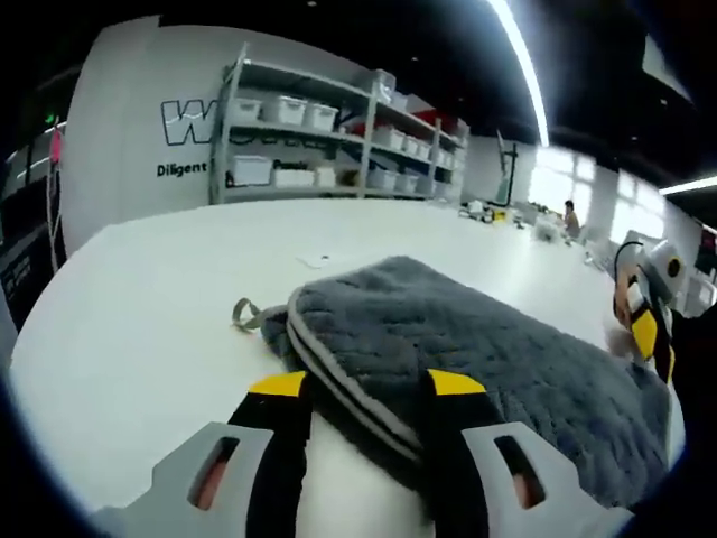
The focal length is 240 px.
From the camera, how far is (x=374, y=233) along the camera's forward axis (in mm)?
497

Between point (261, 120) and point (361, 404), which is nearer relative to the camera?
point (361, 404)

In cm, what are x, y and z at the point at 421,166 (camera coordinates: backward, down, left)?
(-387.2, -180.0, -104.7)

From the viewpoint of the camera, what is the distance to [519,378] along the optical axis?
11.2 cm

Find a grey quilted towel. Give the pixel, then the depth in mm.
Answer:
[471,348], 136 mm

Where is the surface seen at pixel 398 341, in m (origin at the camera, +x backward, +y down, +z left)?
(-0.135, 0.043, -0.021)

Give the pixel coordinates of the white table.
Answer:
(146, 314)

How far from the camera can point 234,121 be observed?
146.4 centimetres

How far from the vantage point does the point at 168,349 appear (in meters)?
0.13

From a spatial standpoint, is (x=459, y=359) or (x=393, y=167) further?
(x=393, y=167)

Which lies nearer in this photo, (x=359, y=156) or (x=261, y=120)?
(x=261, y=120)

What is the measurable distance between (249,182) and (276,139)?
0.72 m

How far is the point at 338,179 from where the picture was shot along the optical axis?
3.04 metres

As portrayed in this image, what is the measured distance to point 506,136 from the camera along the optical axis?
14.335 feet

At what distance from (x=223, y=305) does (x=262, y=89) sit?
8.670 feet

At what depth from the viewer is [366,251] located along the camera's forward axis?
1.248ft

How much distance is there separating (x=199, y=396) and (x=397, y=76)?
4213 millimetres

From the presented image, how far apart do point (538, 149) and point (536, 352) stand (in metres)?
6.38

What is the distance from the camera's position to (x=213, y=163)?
182.8 cm
